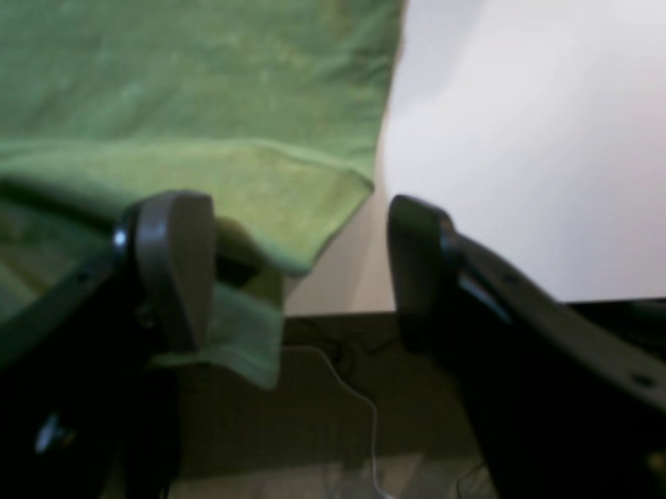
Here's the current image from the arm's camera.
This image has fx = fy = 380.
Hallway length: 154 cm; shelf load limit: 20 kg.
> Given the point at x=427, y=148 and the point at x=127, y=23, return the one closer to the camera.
the point at x=127, y=23
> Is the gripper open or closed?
The gripper is open, with a gap between its two dark fingers.
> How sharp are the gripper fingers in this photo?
Blurry and out of focus
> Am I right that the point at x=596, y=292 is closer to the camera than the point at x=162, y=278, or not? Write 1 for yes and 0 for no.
0
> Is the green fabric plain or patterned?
Plain green
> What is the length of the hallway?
154 cm
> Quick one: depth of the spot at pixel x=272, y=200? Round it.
approximately 0.15 meters
